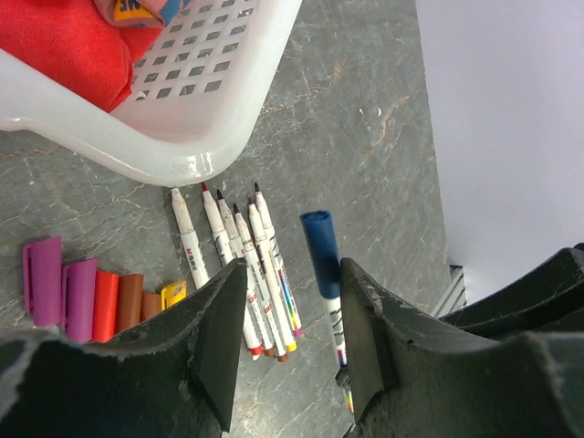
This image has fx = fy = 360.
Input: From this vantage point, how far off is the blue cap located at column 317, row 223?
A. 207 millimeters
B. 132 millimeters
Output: B.
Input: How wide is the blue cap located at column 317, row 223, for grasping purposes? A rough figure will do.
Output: 11 millimeters
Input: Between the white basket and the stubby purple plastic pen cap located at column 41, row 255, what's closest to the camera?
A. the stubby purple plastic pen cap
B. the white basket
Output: B.
